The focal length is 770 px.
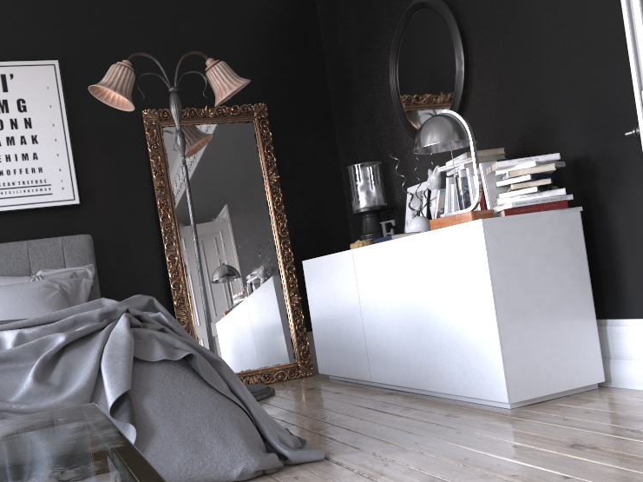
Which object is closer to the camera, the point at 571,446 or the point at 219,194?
the point at 571,446

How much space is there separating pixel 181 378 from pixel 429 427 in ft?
3.66

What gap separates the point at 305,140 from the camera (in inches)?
251

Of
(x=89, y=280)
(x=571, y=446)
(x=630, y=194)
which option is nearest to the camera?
(x=571, y=446)

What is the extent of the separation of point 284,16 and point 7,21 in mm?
2111

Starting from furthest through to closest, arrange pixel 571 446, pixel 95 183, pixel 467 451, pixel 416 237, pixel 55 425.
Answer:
pixel 95 183
pixel 416 237
pixel 467 451
pixel 571 446
pixel 55 425

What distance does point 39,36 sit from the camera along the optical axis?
5.70 metres

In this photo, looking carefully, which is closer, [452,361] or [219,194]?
[452,361]

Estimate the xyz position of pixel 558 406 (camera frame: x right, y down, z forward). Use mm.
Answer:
(1064, 744, 3406)

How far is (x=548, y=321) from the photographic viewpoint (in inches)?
139

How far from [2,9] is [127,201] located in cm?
160

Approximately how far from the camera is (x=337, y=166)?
6453 mm

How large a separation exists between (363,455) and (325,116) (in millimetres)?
3918

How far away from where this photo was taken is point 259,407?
3.23 meters

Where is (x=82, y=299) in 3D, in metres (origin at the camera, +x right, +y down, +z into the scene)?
(-1.59, 0.39, 5.12)

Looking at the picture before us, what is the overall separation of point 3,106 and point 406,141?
284 centimetres

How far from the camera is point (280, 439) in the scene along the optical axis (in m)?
3.29

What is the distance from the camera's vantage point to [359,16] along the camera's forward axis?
5822 mm

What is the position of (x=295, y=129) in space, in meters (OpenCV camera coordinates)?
(-0.21, -0.90, 6.35)

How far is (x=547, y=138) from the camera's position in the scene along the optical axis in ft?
13.1

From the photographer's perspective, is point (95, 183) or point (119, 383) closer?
point (119, 383)

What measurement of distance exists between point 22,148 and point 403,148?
270cm

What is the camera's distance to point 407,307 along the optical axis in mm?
4220
